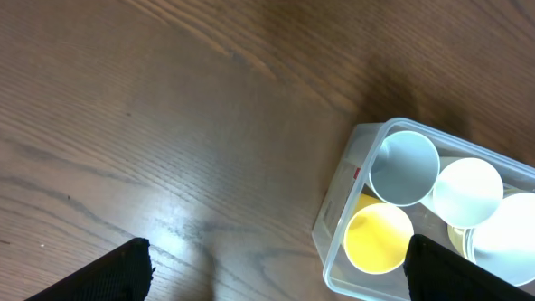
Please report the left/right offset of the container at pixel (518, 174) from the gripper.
26.8 cm right
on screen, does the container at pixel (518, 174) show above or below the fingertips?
Above
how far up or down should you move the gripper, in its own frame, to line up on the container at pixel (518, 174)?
9.4 cm down
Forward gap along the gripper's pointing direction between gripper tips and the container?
About 20.2 cm
